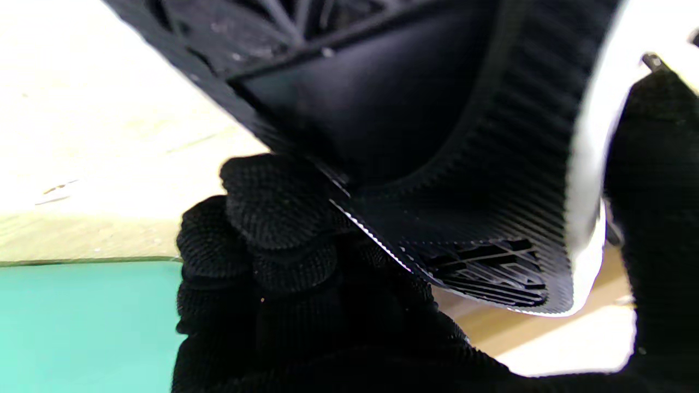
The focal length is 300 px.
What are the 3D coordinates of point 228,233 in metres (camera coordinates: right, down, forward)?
(-0.035, 0.011, 0.081)

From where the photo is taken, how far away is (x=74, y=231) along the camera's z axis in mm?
171

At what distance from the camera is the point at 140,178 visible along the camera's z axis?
15.5cm

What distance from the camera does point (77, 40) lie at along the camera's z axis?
0.090 metres

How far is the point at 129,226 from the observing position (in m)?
0.189

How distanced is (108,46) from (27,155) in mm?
65

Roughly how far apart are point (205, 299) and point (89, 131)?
92 millimetres

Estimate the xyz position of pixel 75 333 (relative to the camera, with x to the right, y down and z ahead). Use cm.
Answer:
(-17.0, 8.5, 17.8)

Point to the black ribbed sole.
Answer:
[415,120]

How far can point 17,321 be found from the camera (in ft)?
0.534

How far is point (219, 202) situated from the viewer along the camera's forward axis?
0.272 feet

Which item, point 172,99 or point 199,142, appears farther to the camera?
point 199,142

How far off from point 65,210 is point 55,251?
0.053m

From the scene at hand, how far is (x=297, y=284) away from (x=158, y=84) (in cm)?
9.8

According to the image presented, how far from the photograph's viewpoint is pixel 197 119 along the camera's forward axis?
136 millimetres

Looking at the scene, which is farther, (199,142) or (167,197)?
(167,197)

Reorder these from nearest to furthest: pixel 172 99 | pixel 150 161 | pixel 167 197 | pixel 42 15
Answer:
pixel 42 15
pixel 172 99
pixel 150 161
pixel 167 197

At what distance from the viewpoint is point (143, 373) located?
0.626ft
